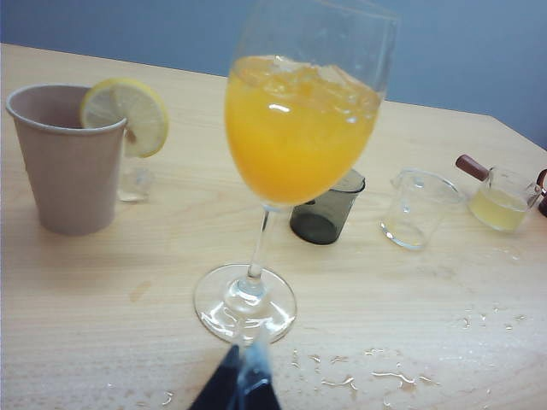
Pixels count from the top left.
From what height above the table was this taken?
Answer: roughly 21.6 centimeters
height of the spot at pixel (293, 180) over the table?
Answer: roughly 12.5 centimeters
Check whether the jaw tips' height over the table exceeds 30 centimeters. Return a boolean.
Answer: false
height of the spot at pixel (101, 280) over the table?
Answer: roughly 0.0 centimeters
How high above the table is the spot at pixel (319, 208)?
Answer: roughly 3.8 centimeters
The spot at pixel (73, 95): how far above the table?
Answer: roughly 8.7 centimeters
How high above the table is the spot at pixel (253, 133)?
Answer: roughly 14.2 centimeters
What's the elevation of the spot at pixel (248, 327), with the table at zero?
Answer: roughly 0.0 centimeters
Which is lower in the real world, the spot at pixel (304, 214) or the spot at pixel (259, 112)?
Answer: the spot at pixel (304, 214)
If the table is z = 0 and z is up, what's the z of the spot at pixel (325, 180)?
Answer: roughly 12.6 centimeters
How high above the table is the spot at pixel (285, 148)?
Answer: roughly 14.1 centimeters
